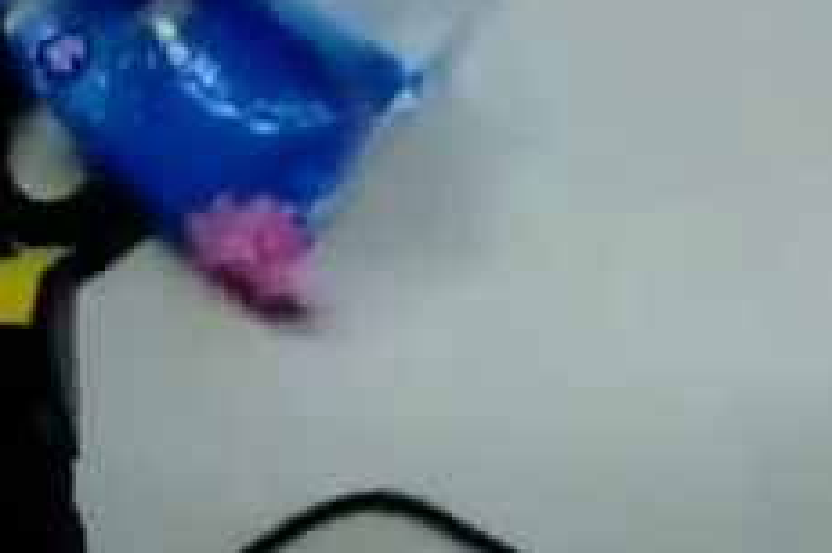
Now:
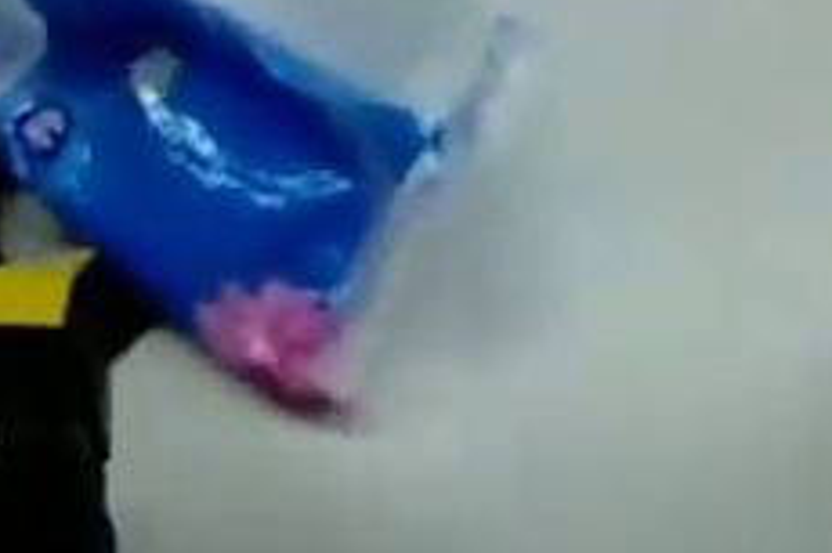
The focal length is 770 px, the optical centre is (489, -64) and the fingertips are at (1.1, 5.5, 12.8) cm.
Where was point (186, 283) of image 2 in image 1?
[181, 196]
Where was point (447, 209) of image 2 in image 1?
[419, 141]
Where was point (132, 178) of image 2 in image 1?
[142, 102]
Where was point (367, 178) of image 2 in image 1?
[351, 112]
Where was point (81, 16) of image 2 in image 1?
out of view
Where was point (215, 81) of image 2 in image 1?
[225, 20]
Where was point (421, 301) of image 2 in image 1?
[388, 220]
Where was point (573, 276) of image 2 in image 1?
[522, 214]
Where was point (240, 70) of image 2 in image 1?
[248, 12]
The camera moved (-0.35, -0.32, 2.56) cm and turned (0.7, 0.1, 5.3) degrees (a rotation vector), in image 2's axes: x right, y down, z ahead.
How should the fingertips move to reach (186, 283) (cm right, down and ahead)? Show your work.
Match in image 1: (181, 196)
Lens distortion: too large to triangulate
Depth by eye ~ 15.3 cm
Right of the camera ~ -6.9 cm
Down from the camera ~ 7.9 cm
Offset = (right, down, depth) - fingertips = (-6.9, 7.9, 15.3) - (1.1, 5.5, 12.8) = (-8.0, 2.4, 2.5) cm
Between the fingers? no
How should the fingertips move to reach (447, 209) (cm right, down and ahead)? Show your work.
Match in image 1: (419, 141)
Lens distortion: too large to triangulate
Depth by eye ~ 17.8 cm
Right of the camera ~ -1.0 cm
Down from the camera ~ 6.6 cm
Offset = (right, down, depth) - fingertips = (-1.0, 6.6, 17.8) - (1.1, 5.5, 12.8) = (-2.1, 1.1, 5.0) cm
Between the fingers? no
